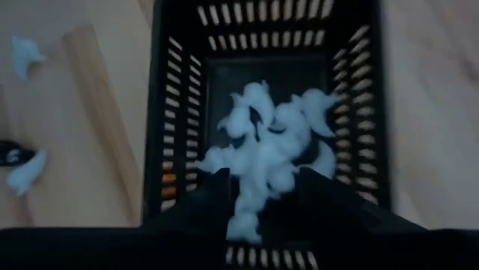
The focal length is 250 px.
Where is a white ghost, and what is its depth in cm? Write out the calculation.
Pixel: (22, 176)
Endpoints: (23, 165), (36, 179)
Size in pixels = √((36 - 23)² + (179 - 165)²) = 19 px
Physical size ≈ 1.4 cm
Distance from the camera = focal length · physical size / size in pixels = 250 · 1.4 / 19 = 18.4 cm
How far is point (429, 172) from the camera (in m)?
0.149
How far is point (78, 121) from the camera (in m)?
0.189
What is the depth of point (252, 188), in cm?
15.1
